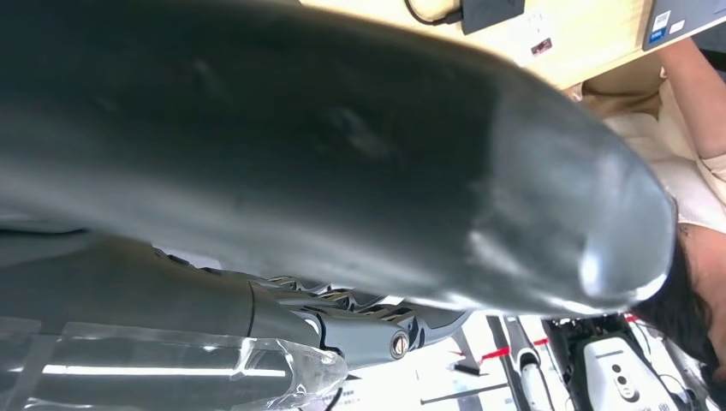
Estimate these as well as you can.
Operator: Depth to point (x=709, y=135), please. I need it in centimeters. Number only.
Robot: 67.2
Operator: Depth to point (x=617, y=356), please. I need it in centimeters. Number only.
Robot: 154.8
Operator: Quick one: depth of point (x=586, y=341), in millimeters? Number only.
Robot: 1625
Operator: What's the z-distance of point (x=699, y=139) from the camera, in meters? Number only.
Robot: 0.684
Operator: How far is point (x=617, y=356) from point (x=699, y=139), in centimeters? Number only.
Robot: 121.7
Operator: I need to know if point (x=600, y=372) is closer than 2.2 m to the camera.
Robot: Yes.
